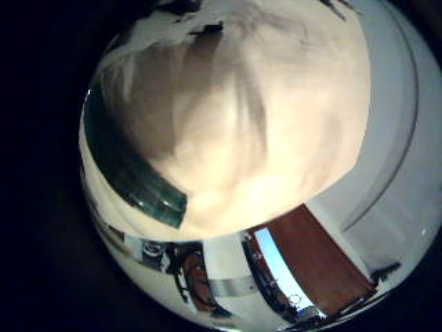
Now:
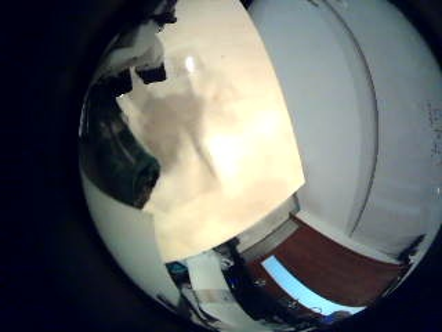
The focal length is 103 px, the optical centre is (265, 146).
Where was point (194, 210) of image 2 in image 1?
[260, 181]
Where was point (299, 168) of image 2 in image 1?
[357, 150]
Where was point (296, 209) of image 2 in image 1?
hidden
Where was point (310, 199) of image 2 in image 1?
hidden
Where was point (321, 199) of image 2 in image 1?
[330, 187]
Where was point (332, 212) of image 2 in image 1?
[336, 203]
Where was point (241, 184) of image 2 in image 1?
[323, 153]
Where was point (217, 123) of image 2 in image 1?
[331, 67]
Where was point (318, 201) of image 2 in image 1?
[327, 188]
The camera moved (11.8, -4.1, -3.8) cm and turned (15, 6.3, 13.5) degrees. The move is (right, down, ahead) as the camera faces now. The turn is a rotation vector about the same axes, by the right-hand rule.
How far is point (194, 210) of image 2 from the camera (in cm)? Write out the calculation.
Same point in image 1: (260, 181)
Lens distortion: too large to triangulate
Estimated depth ≈ 13.6 cm
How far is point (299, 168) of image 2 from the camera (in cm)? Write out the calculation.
Same point in image 1: (357, 150)
Lens distortion: too large to triangulate
Estimated depth ≈ 26.1 cm
